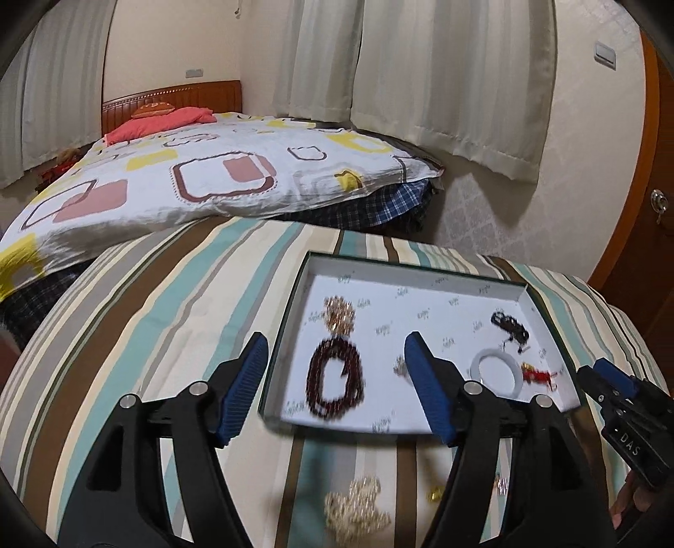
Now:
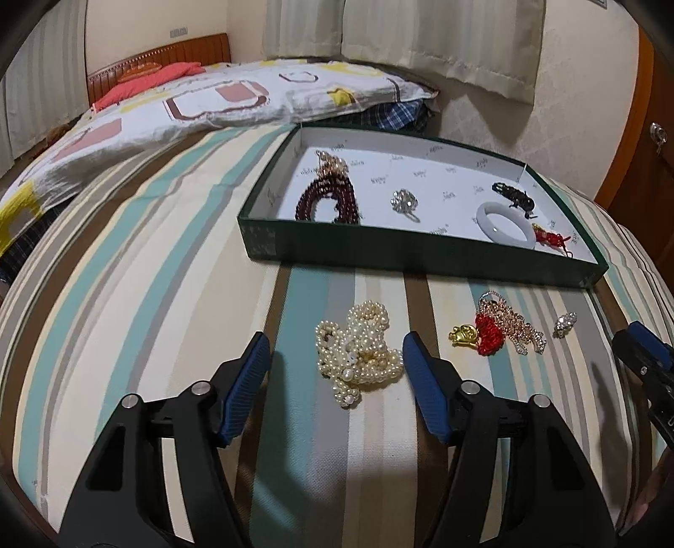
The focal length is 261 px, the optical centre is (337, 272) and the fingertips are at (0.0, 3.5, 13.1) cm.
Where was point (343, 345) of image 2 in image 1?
[346, 517]
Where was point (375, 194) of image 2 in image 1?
[378, 352]
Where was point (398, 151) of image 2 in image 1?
[404, 282]
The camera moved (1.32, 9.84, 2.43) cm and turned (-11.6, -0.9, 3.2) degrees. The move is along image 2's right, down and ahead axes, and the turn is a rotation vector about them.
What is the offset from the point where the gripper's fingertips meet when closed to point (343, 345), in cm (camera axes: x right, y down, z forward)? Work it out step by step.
Match in image 1: (346, 517)
Lens distortion: too large to triangulate
Depth ≈ 12.0 cm
Right of the camera = (x − centre x) × depth ÷ focal length = (343 − 337) × 12.0 ÷ 261 = 0.3 cm
Down from the camera = (y − centre y) × depth ÷ focal length = (345 − 272) × 12.0 ÷ 261 = 3.4 cm
From the fingertips = (right, down, depth) − fingertips = (0.3, 3.4, 12.0) − (0.0, 3.5, 13.1) = (0.3, -0.1, -1.1) cm
Is that point where the fingertips would close? yes
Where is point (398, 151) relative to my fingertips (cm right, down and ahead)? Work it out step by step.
Match in image 1: (404, 282)
Lens distortion: too large to triangulate
Depth ≈ 30.4 cm
Right of the camera ≈ 7.8 cm
Down from the camera ≈ -15.7 cm
From the fingertips = (right, down, depth) − fingertips = (7.8, -15.7, 30.4) − (0.0, 3.5, 13.1) = (7.8, -19.2, 17.3) cm
Is that point where the fingertips would close? no
